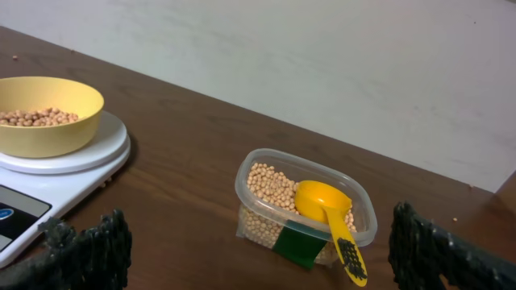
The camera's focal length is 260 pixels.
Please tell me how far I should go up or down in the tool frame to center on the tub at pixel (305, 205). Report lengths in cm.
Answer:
down by 11.0
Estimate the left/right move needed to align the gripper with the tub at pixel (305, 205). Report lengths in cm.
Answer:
right by 5.3
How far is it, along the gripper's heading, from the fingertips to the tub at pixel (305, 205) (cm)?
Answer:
16.2
